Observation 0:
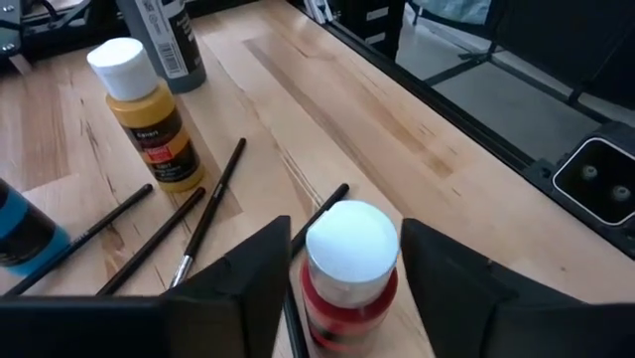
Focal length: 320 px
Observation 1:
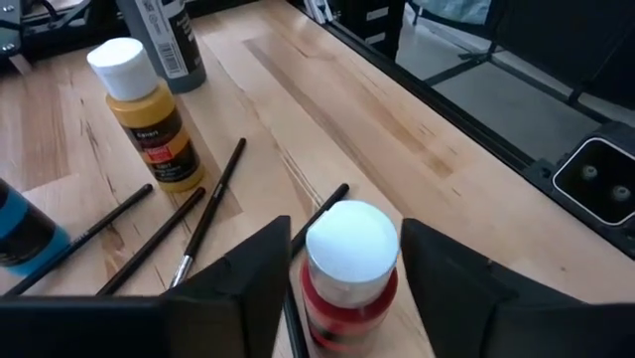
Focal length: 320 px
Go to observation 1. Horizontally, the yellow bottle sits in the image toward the left.
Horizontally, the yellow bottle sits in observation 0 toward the left.
